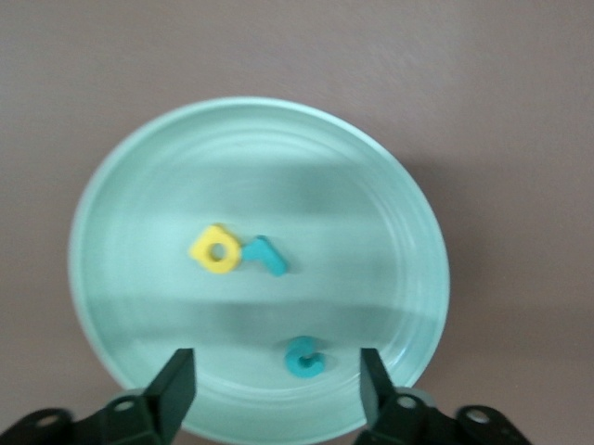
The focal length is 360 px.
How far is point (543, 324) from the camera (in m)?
0.209
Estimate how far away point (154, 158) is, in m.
0.180
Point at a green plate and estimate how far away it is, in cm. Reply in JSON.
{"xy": [275, 169], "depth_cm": 18.9}
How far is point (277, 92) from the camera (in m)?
0.186
